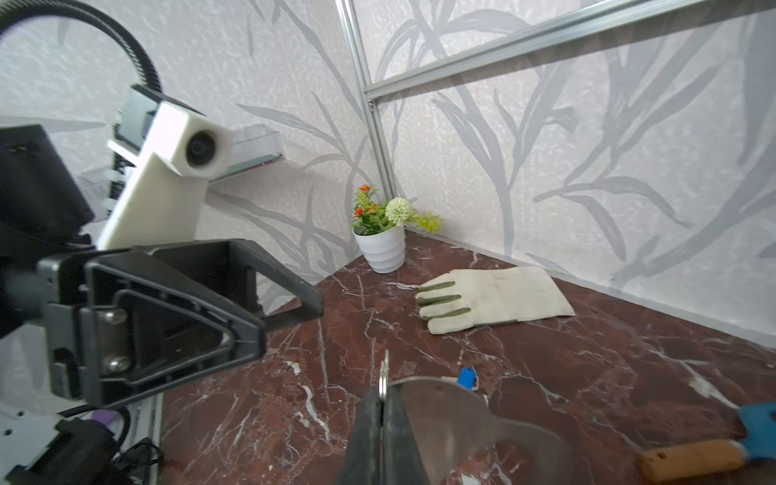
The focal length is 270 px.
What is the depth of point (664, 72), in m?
0.344
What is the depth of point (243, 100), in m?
0.623
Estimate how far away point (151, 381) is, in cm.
12.5
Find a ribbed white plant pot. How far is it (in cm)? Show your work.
Pixel: (380, 248)
Endpoints: (363, 255), (406, 247)
Size in pixels = √((406 - 363)² + (255 - 247)²) = 44 px
Actual size ≈ 10.8 cm
Distance = focal length × actual size / size in pixels = 270 × 10.8 / 44 = 66.3 cm
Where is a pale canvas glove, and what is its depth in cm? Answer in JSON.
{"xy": [491, 298], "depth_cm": 51.2}
